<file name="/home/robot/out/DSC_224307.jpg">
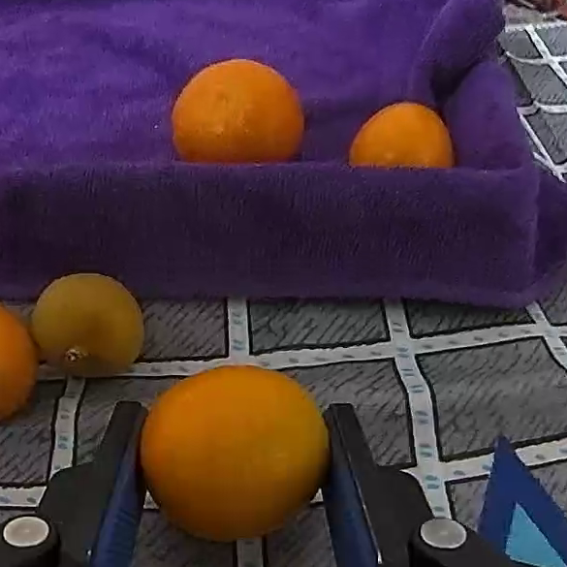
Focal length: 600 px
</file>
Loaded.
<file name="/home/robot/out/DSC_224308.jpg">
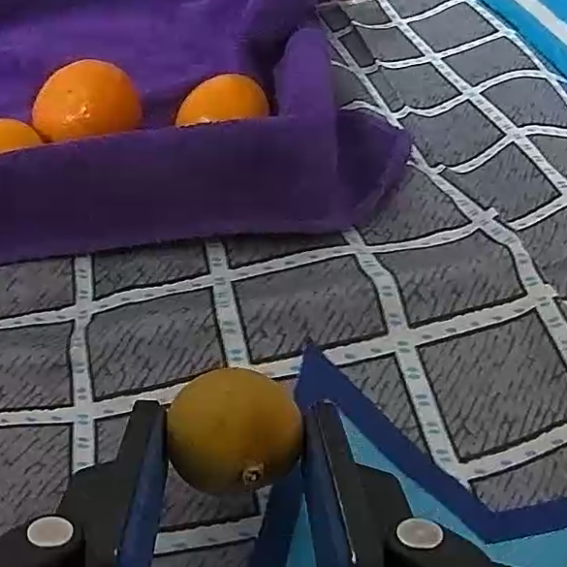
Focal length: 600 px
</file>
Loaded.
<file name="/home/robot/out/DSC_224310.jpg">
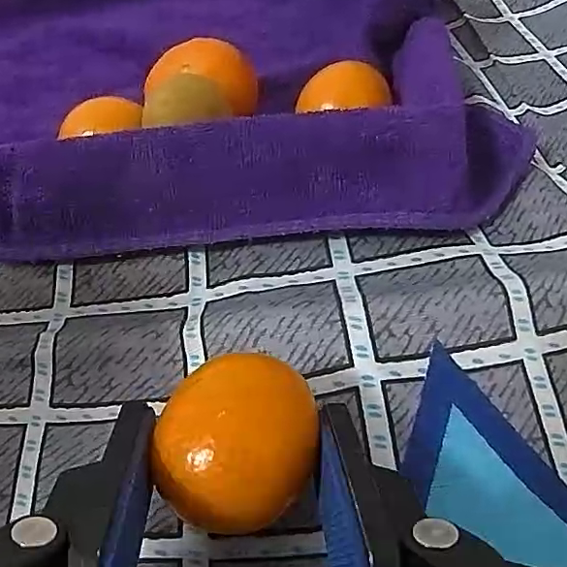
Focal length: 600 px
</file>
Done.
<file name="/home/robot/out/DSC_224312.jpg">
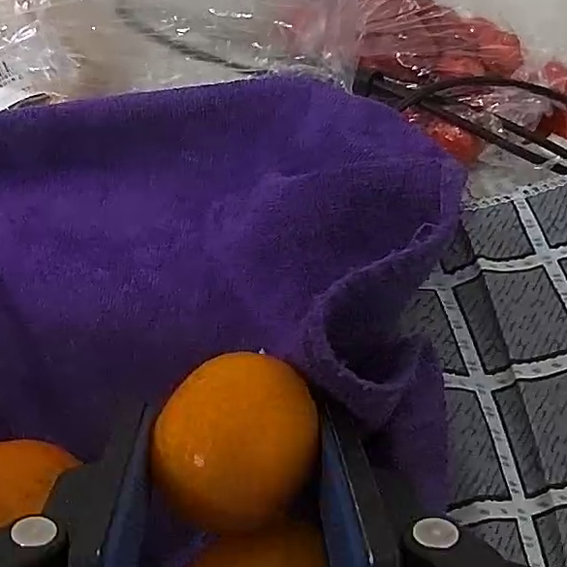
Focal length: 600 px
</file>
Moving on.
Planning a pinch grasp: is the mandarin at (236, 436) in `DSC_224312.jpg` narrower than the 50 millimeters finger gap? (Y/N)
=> Y.
